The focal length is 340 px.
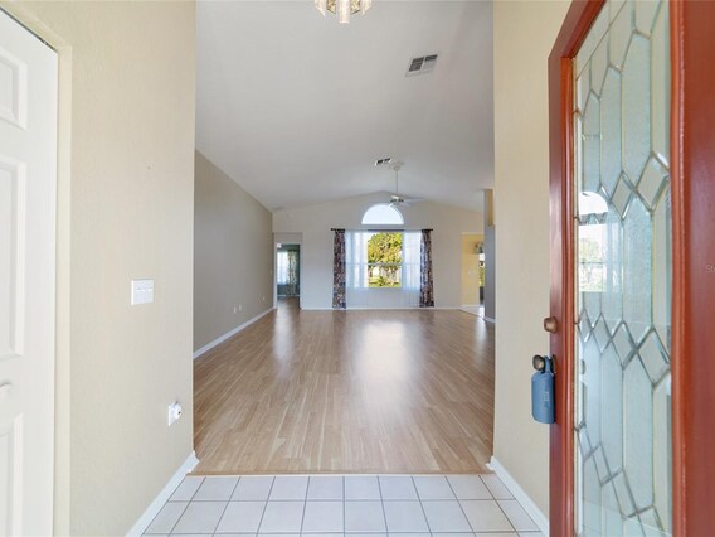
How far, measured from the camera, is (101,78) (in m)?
1.19

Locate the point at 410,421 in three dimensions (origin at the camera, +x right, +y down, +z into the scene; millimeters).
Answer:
(395, 1143, 2524)

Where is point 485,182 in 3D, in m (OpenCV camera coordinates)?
(2.66, -1.81, 7.12)

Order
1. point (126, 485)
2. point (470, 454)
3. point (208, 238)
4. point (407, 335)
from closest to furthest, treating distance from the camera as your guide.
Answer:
point (126, 485)
point (470, 454)
point (208, 238)
point (407, 335)

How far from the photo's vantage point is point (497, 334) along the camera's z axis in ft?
6.34

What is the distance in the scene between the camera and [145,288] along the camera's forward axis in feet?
4.81

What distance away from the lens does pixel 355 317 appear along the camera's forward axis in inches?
326

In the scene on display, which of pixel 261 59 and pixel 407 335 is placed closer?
pixel 261 59

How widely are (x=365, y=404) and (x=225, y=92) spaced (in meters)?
3.10

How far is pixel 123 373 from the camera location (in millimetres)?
1319

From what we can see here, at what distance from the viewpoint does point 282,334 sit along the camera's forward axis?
5921 mm

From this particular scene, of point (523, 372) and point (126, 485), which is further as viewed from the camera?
point (523, 372)

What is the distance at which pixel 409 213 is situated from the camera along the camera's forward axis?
972 centimetres

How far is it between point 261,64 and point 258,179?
3.43 metres

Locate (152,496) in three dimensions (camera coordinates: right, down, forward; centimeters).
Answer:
(-95, 106, 153)

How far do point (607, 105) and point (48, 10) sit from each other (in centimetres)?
160

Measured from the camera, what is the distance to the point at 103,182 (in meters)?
1.21

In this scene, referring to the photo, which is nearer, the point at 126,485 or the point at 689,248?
the point at 689,248

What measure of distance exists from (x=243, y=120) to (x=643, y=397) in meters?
4.00

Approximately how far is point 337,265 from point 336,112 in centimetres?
597

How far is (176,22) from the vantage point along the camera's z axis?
5.78ft

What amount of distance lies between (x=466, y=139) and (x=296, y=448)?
15.1 ft

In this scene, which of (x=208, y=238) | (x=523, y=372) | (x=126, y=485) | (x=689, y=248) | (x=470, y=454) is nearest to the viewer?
(x=689, y=248)
